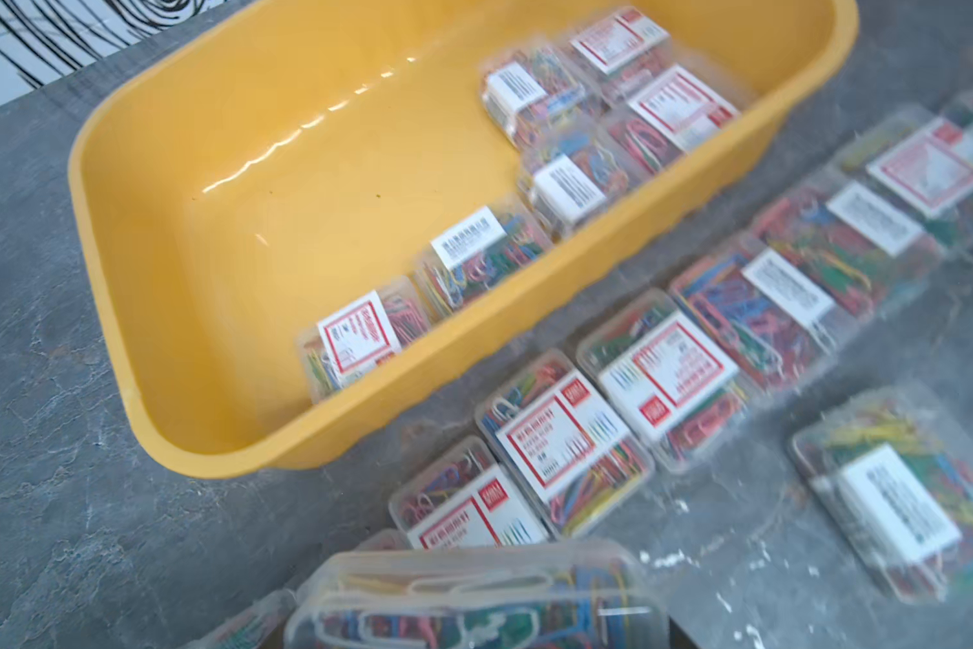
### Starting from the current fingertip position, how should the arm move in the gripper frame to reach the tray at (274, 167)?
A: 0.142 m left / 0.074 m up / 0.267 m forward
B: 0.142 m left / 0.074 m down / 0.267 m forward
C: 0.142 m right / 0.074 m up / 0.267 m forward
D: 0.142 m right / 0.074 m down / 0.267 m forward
A

